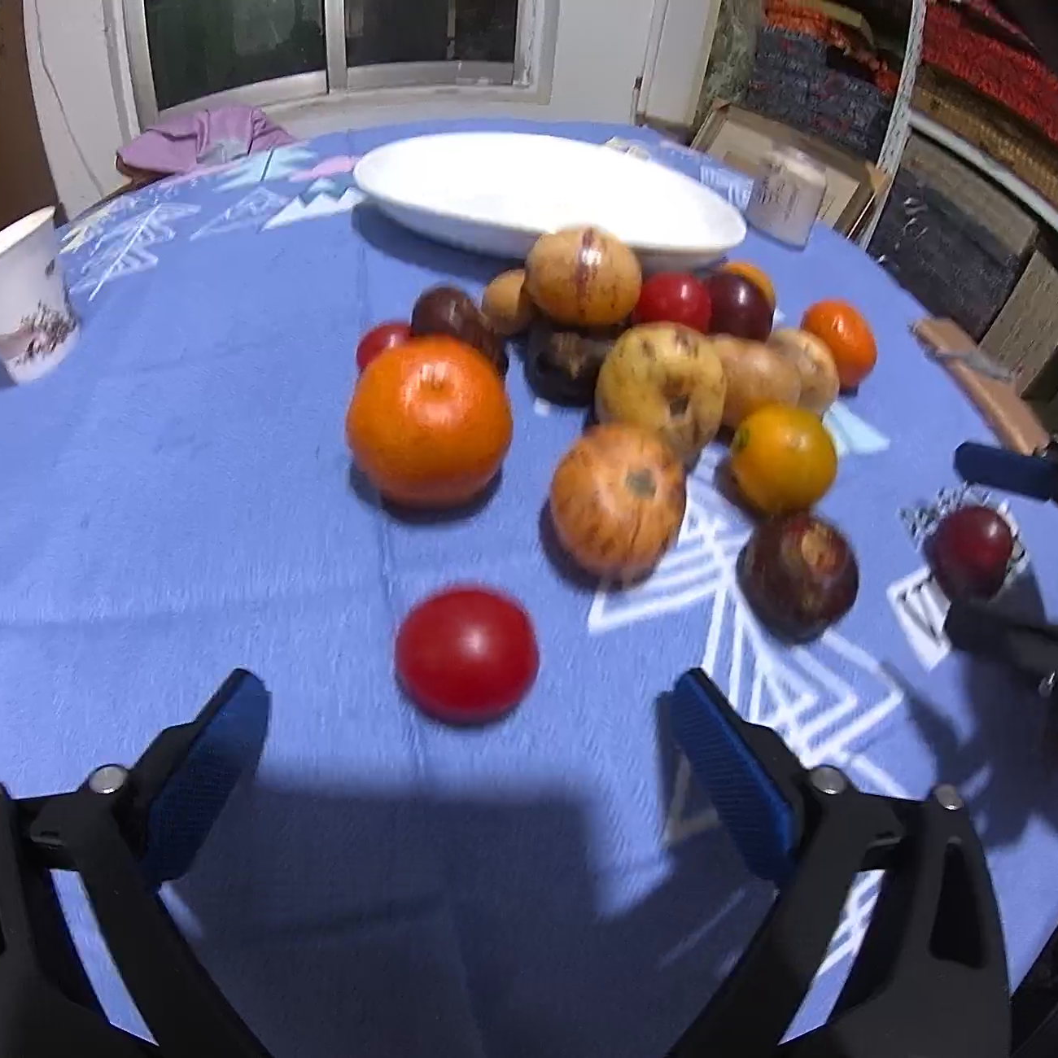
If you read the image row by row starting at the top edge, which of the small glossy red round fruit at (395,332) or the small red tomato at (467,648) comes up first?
the small glossy red round fruit

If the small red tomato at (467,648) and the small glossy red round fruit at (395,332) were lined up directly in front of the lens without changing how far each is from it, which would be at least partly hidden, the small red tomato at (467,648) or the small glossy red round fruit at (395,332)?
the small glossy red round fruit

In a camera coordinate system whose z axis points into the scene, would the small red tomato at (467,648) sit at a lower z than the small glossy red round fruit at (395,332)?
yes

